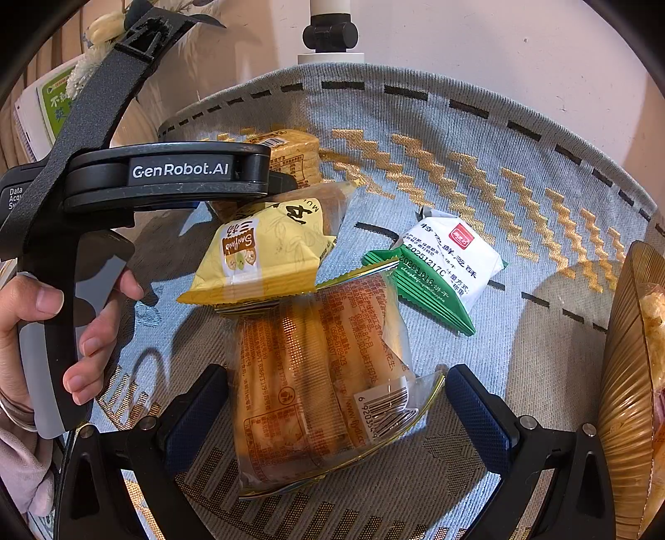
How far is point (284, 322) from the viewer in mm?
92

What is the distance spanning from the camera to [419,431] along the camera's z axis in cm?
9.5

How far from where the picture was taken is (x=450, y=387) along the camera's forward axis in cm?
10.0

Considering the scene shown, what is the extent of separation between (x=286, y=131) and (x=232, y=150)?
103 millimetres

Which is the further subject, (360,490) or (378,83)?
(378,83)

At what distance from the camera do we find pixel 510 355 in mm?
114

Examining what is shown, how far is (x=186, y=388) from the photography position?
4.15 inches

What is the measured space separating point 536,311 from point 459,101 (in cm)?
13.9

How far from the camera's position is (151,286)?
0.468 ft

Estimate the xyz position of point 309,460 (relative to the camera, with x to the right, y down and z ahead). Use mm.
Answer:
(-8, 54, 69)

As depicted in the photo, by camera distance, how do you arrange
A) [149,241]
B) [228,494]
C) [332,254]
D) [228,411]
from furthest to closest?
[149,241], [332,254], [228,411], [228,494]

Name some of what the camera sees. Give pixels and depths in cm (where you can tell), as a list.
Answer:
- yellow snack packet [266, 258]: 8.5 cm
- ribbed golden bowl [624, 366]

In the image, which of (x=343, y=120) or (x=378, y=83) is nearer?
(x=378, y=83)

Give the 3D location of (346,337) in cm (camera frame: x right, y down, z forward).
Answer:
(0.4, 1.5, 8.5)

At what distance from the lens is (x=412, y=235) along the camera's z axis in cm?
12.7

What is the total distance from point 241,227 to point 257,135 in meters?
0.156

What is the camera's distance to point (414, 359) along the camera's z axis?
0.116 m

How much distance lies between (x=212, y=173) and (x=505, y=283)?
17.1 centimetres
